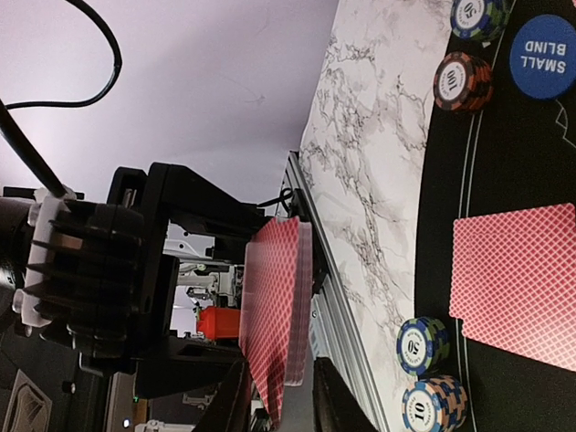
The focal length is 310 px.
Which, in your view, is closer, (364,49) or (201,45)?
(364,49)

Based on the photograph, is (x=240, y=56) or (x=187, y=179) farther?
(x=240, y=56)

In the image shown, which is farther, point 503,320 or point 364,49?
point 364,49

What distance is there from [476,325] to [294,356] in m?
0.130

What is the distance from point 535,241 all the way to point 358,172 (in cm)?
22.9

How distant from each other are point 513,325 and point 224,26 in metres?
0.558

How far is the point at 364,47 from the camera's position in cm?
33.2

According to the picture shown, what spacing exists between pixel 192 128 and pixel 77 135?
265 mm

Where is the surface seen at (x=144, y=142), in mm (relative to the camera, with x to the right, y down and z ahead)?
(-299, -155, 600)

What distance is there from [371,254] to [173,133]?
479 mm

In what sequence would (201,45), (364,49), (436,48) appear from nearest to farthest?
(436,48), (364,49), (201,45)

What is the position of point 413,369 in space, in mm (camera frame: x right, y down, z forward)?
(84, 102, 182)

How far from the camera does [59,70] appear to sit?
0.450 metres

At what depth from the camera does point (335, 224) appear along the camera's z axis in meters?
0.390

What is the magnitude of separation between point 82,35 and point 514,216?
0.651 meters

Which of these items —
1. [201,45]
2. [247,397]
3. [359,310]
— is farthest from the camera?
[201,45]

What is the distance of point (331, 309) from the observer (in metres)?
0.373

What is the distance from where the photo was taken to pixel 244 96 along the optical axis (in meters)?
0.563

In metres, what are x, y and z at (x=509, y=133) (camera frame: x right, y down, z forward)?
(0.125, -0.046, 0.143)

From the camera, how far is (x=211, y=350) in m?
0.140

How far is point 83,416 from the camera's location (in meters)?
2.933

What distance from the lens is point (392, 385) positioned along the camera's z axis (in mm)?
231

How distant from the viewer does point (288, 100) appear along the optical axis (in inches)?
22.80
